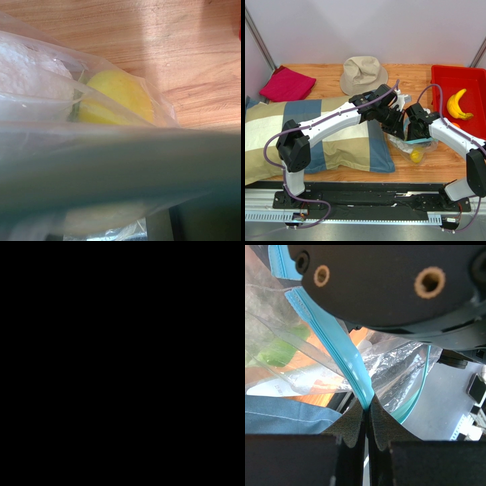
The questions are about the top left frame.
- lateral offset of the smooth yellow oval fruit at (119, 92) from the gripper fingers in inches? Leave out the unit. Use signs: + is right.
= 0.4
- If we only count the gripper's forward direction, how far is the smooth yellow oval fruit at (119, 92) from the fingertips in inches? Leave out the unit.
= 1.3
